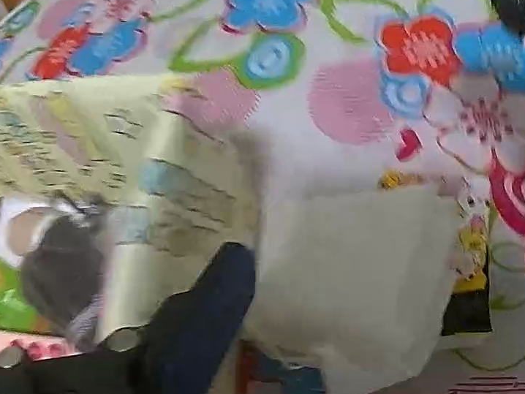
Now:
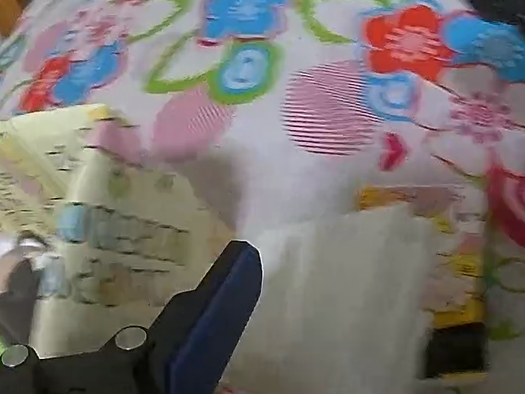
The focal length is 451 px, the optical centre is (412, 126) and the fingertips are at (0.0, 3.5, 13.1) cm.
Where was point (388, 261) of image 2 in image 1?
[423, 231]
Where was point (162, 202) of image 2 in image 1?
[218, 169]
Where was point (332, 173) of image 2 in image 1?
[352, 158]
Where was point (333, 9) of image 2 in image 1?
[353, 10]
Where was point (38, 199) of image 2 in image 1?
[76, 161]
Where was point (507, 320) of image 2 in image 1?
[502, 294]
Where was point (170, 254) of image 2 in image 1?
[221, 216]
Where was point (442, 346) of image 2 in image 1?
[453, 309]
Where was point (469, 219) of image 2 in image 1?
[476, 205]
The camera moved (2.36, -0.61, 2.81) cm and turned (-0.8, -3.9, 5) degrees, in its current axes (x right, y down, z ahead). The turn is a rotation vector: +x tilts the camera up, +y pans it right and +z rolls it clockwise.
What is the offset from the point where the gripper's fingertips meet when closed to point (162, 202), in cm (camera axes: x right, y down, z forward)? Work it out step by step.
Match in image 1: (218, 169)
Lens distortion: too large to triangulate
Depth ~ 13.2 cm
Right of the camera ~ -8.3 cm
Down from the camera ~ 2.5 cm
Offset = (right, down, depth) - fingertips = (-8.3, 2.5, 13.2) - (0.0, 3.5, 13.1) = (-8.3, -1.0, 0.1) cm
Between the fingers? no
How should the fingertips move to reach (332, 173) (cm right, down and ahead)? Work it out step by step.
Match in image 1: (352, 158)
Lens distortion: small
Without the rotation = (352, 158) rotated by (0.8, 3.9, -5) degrees = (386, 155)
Shift in x = 386 - 332 = 54 px
Pixels from centre = 386 - 412 = -26 px
Depth = (focal length * move right - pixels from centre * move ahead) / shift = (451 * 2.36 - (-26) * 2.81) / 54 = (1064.36 - (-73.06)) / 54 = 1137.42 / 54 = 21.1 cm
Right of the camera = (x - centre x) * depth / focal length = (332 - 412) * 21.1 / 451 = -3.7 cm
Down from the camera = (y - centre y) * depth / focal length = (173 - 126) * 21.1 / 451 = 2.2 cm
Offset = (right, down, depth) - fingertips = (-3.7, 2.2, 21.1) - (0.0, 3.5, 13.1) = (-3.7, -1.3, 8.0) cm
Between the fingers? no
